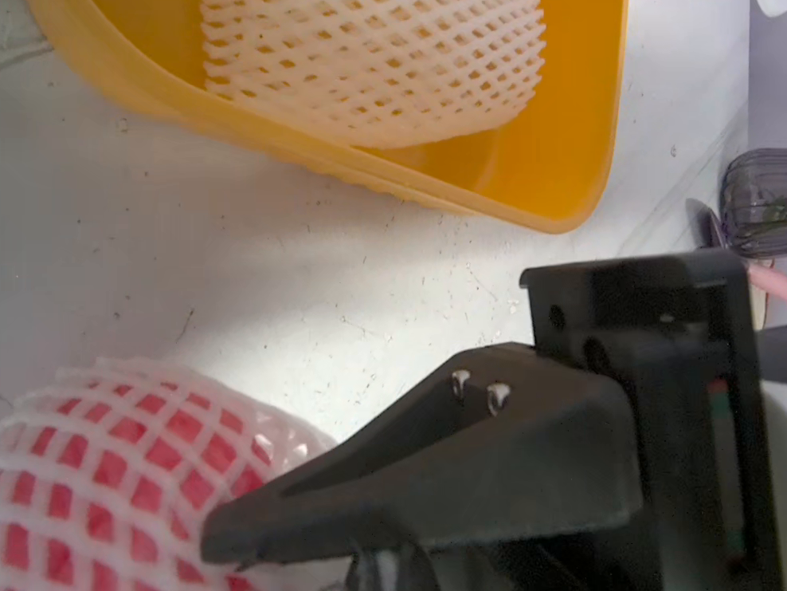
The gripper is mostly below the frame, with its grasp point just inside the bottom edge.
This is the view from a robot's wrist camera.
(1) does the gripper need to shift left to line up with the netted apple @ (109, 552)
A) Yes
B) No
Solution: A
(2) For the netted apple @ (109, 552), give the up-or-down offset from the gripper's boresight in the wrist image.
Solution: Up 3 mm
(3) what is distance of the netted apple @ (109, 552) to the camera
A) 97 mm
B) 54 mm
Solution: A
